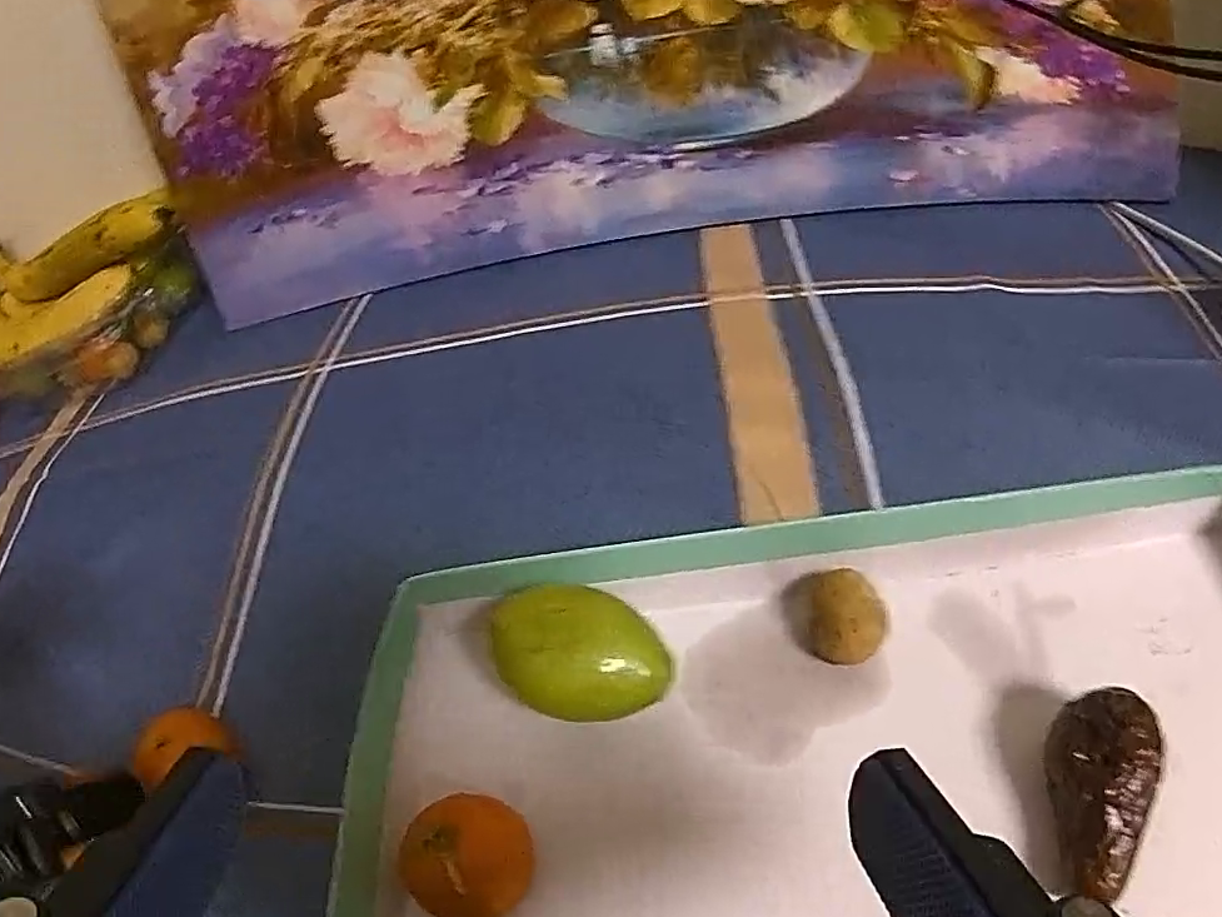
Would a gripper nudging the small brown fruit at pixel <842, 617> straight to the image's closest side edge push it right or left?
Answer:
right
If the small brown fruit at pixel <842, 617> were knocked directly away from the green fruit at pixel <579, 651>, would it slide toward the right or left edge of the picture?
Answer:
right
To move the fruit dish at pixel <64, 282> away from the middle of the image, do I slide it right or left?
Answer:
left
